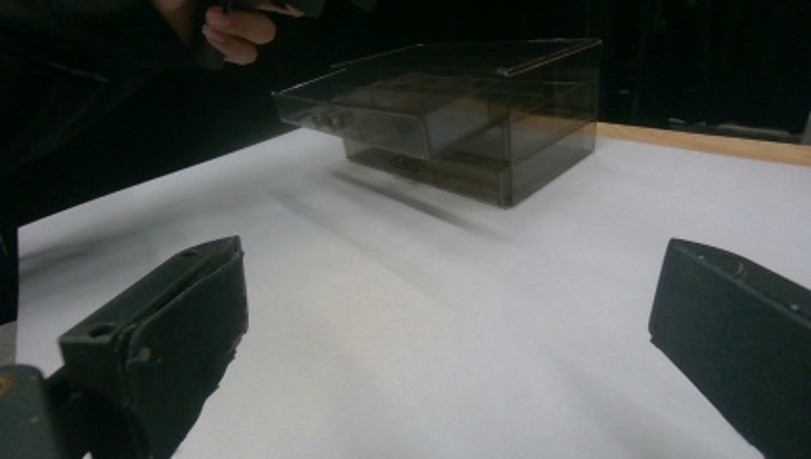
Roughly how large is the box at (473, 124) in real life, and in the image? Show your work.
Actual size ≈ 25.0 cm
Edges: (317, 131), (595, 119)
Size in the image = √((595 - 317)² + (131 - 119)²) = 278 px
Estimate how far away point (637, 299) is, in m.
0.230
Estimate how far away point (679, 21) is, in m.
1.405
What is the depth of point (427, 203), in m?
0.368
